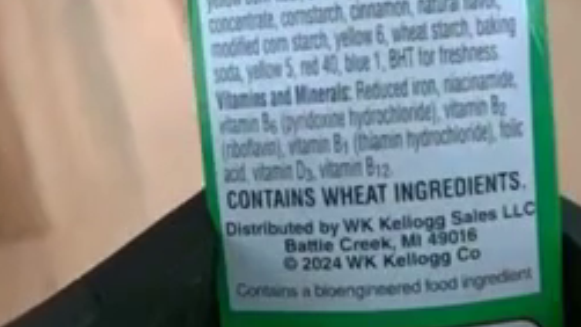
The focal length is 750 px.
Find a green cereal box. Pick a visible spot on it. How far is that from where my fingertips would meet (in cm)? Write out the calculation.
Where the fingertips would meet: pixel (374, 220), depth ≈ 10.9 cm
Green cereal box: pixel (362, 89), depth ≈ 8.4 cm
Forward = object depth − fingertip depth = 8.4 − 10.9 = -2.5 cm
Right of the fingertips ≈ -0.4 cm
Down from the fingertips ≈ -1.9 cm
Straight-line distance = √(forward² + right² + down²) = √((-2.5)² + (-0.4)² + (-1.9)²) = 3.2 cm
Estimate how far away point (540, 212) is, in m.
0.084
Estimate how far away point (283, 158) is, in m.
0.085
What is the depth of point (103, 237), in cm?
36.2
